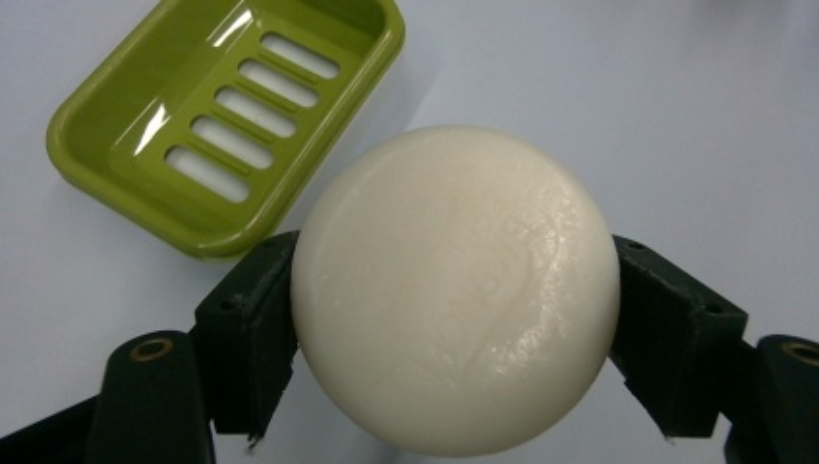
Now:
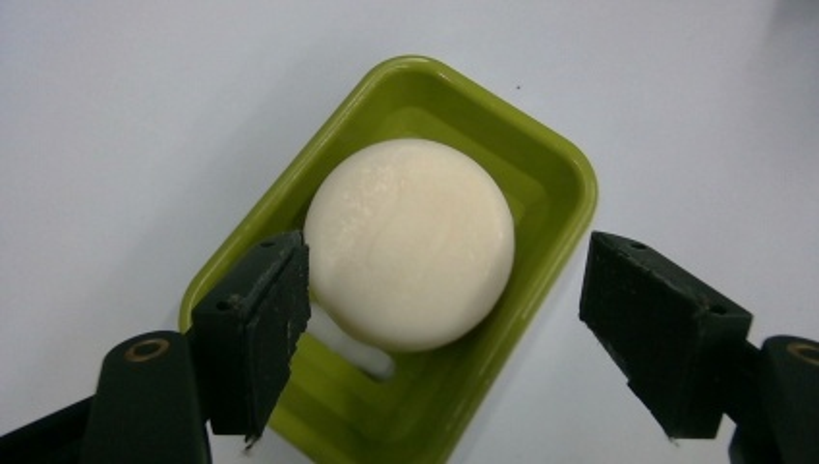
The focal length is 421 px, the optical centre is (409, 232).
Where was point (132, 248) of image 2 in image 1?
[29, 125]
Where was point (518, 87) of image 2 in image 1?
out of view
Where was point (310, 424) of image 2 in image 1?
[157, 207]
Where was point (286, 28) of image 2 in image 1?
out of view
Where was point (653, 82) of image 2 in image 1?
out of view
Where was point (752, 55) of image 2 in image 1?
out of view
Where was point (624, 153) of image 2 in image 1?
[460, 24]
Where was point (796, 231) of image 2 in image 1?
[607, 73]
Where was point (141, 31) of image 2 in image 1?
out of view
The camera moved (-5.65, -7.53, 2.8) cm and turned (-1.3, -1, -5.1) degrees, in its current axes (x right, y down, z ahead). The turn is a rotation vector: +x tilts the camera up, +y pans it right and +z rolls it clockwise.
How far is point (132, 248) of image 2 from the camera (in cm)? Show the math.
Same point in image 1: (29, 125)
Lens distortion: small
Corrected for the turn = (29, 125) rotated by (1.3, 1, 5.1) degrees = (51, 84)
Parallax in y = 84 - 248 = -164 px
Pixels from centre = 84 - 232 = -148 px
Depth = (focal length * move down - pixels from centre * move ahead) / parallax = (421 * (-7.53) - (-148) * 2.8) / (-164) = (-3170.13 - (-414.4)) / (-164) = -2755.73 / (-164) = 16.8 cm
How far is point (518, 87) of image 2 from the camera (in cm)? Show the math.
Same point in image 1: out of view, so can't triangulate
Estimated depth: about 19.4 cm
